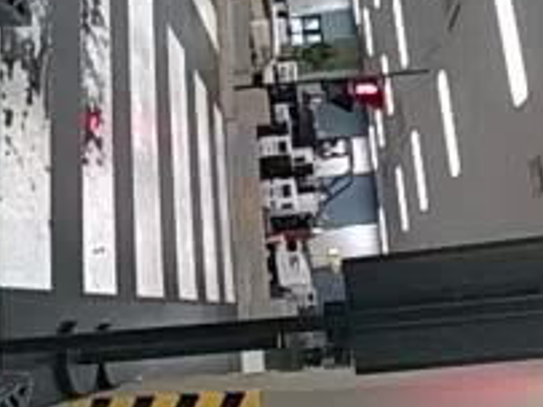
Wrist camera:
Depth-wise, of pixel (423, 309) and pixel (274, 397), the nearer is pixel (423, 309).
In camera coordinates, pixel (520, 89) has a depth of 4.40 metres.
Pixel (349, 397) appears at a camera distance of 2.30 metres.
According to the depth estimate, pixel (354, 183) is 9.14 metres from the camera.
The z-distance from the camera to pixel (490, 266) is 1.70 metres.
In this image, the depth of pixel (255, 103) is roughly 7.41 metres.
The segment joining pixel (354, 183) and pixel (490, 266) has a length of 7.49 metres.
